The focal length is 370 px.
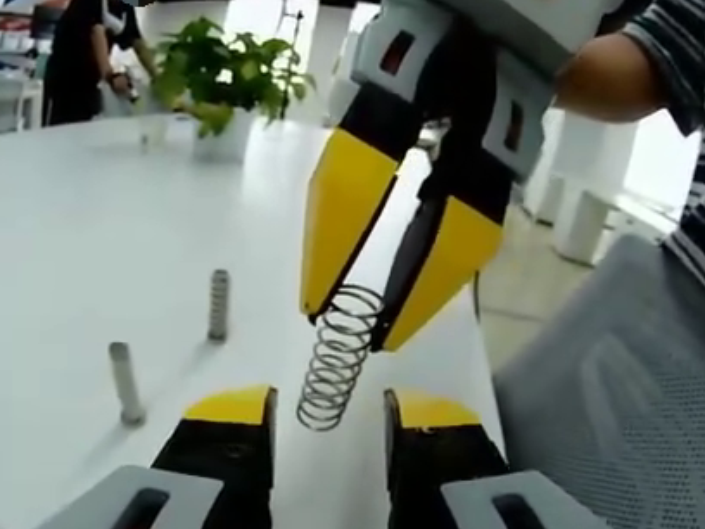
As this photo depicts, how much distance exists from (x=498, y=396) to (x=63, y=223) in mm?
504

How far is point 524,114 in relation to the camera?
0.117 m

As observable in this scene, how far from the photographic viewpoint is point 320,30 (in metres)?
4.184

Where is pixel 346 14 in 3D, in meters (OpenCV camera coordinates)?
(-0.053, -3.342, 4.107)

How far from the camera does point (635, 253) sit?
8.43 inches

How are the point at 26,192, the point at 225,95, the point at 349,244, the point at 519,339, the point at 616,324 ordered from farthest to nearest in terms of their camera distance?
the point at 519,339
the point at 225,95
the point at 26,192
the point at 616,324
the point at 349,244

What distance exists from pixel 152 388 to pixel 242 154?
67.7cm

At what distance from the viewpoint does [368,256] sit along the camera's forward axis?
46.2 centimetres

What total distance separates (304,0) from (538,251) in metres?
4.366

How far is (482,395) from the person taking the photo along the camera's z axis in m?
0.267

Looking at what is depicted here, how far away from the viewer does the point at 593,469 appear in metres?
0.176

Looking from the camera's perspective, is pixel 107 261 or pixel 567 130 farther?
pixel 567 130

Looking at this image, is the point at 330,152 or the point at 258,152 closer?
the point at 330,152

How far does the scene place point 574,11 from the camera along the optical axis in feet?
0.299

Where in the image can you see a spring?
(341, 356)

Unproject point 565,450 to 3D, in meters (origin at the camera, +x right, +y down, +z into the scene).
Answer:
(0.150, 0.137, 0.204)

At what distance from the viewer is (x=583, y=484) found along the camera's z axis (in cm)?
17.3

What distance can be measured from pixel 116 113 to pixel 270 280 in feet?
4.093
